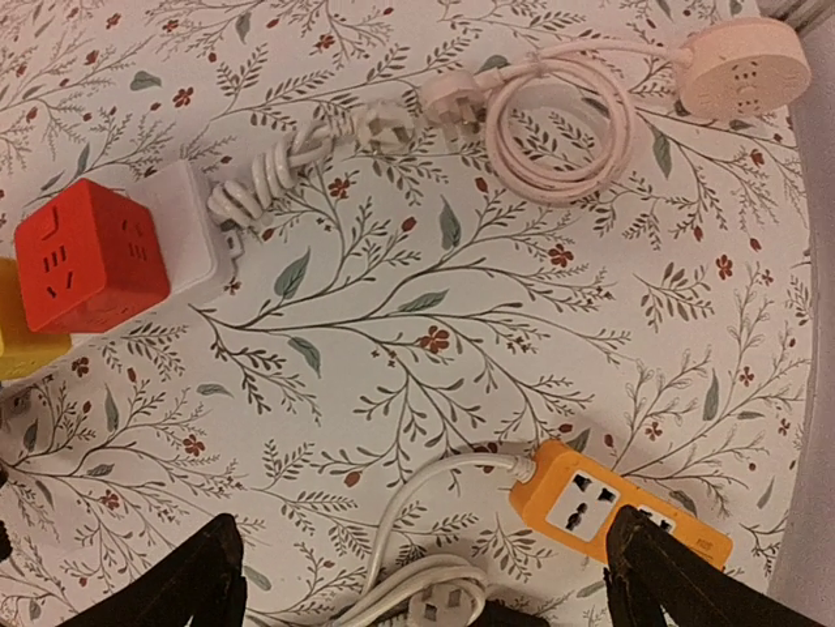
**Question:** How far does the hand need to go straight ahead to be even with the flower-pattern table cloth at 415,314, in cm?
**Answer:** 16.7 cm

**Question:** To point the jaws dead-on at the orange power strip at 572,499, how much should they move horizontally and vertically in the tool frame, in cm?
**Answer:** right 8.2 cm, down 9.6 cm

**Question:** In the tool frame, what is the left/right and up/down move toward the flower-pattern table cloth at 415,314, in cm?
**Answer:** left 0.3 cm, down 2.0 cm

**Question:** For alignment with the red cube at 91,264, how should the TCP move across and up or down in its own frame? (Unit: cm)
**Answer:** left 15.2 cm, up 3.7 cm

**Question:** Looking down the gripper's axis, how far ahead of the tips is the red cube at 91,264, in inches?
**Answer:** 3.9 in

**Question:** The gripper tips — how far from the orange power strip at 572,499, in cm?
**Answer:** 15.6 cm

